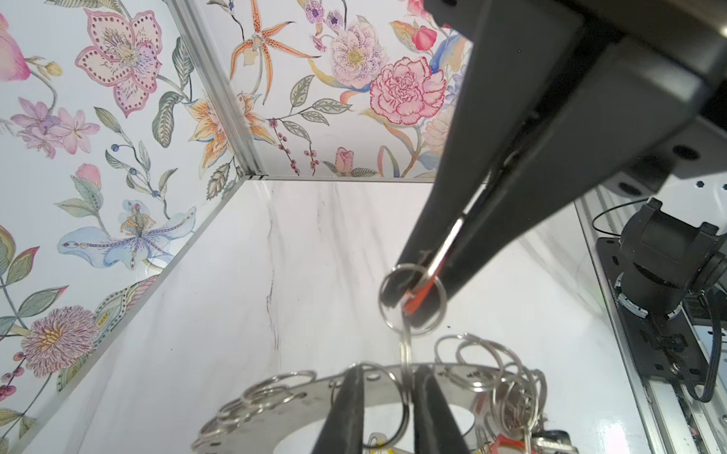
Prompt: Between the orange-tagged key at pixel x=422, y=293 and the spot at x=175, y=219, how much farther out is the latter, in m? Format: JSON
Response: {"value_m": 0.627}

Prompt: The spot at x=311, y=104 closer than 1 metre to the lens? Format: JSON
Response: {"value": true}

Prompt: Pick the farther one: the spot at x=531, y=413 or the spot at x=72, y=81. Format: JSON
Response: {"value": "spot at x=72, y=81"}

Prompt: For this image, determine the depth of the spot at x=123, y=429. Measure in m. Format: JSON
Response: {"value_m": 0.457}

Prompt: So how far away from us is the spot at x=112, y=30 in this picture, in m? Format: JSON
Response: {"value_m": 0.558}

Prompt: How long would a straight line from the orange-tagged key at pixel x=422, y=293 to the spot at x=72, y=81 be, in m? Format: JSON
Response: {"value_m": 0.666}

Prompt: How far is the spot at x=74, y=63 to the spot at x=531, y=413, in m? Format: JSON
Response: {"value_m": 0.703}

